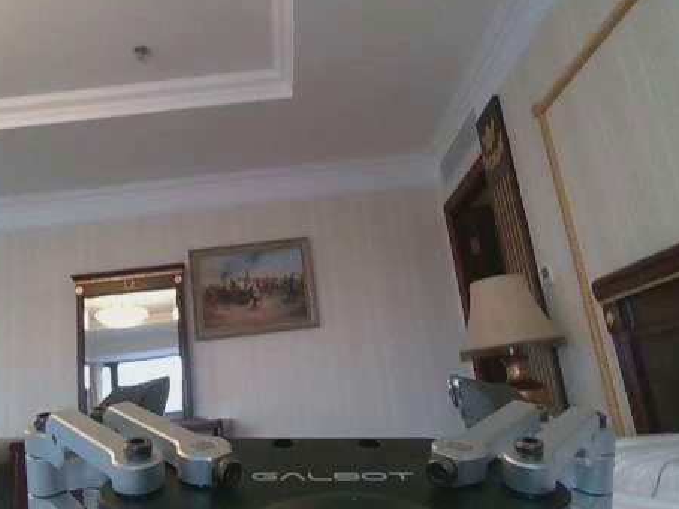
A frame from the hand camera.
How far does the surface at (660,204) sit from the surface at (33,211), in metres? Format: JSON
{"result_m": 3.57}
camera distance: the surface at (272,132) less than the surface at (660,204)? Format: JSON
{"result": false}
Estimate how far from the lens the surface at (142,6) is. Answer in metres. Format: JSON
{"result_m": 2.42}
How far is the surface at (633,292) from where the picture was taken, in metres? Format: JSON
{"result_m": 1.92}
how far is the surface at (145,47) from the surface at (272,132) in real life
Answer in metres. Format: JSON
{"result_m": 0.95}
is the surface at (145,47) further away than 1.7 m from cam
Format: JSON
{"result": true}
